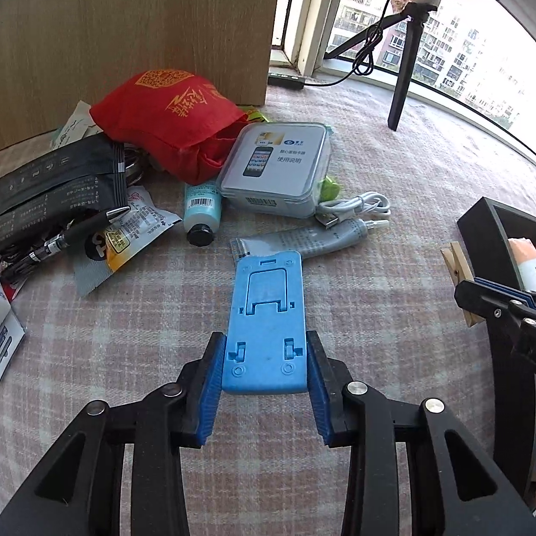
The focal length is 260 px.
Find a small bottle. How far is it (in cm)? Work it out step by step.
Pixel: (201, 199)
Opposite edges: (184, 211), (220, 213)
Apparent span = sqrt((220 - 184)^2 + (213 - 211)^2) = 36 px
Actual span: about 2.4 cm
Depth = focal length * actual span / apparent span = 260 * 2.4 / 36 = 17.3 cm
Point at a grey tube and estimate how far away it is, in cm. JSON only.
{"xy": [310, 241], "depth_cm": 17.6}
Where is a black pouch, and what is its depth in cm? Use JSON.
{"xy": [78, 180], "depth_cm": 14.3}
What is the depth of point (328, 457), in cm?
12.8
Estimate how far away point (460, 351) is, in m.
0.164
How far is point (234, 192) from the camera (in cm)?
16.6
